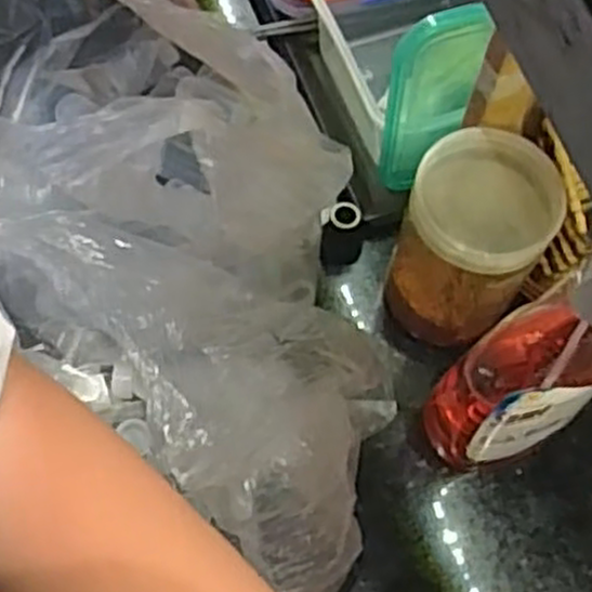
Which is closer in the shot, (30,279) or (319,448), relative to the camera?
(319,448)

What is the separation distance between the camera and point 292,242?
593 millimetres

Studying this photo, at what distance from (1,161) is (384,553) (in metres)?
0.346

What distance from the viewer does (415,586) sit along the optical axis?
0.555 meters

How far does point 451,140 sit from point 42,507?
348 millimetres

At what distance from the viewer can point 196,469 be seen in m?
0.440

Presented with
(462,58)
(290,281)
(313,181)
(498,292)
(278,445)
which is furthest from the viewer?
(462,58)

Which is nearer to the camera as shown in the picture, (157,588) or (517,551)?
(157,588)

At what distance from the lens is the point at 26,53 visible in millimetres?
643

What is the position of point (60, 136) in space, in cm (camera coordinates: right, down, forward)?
(-12.7, -8.5, 46.6)

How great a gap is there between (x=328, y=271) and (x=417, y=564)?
224 mm

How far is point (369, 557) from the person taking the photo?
1.835ft

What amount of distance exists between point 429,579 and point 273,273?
22.8 cm

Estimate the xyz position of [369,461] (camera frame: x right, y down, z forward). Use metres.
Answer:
(0.051, 0.114, 0.585)

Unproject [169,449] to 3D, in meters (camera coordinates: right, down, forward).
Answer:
(-0.066, 0.080, 0.444)

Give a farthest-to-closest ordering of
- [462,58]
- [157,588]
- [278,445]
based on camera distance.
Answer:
1. [462,58]
2. [278,445]
3. [157,588]

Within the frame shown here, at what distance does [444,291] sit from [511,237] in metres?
0.103

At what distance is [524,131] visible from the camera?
1.766 ft

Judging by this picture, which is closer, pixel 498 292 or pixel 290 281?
pixel 498 292

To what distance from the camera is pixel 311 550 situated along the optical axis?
1.369 ft

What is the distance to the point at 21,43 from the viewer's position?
0.635 m

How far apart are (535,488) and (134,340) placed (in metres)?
0.304

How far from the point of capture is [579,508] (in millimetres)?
580
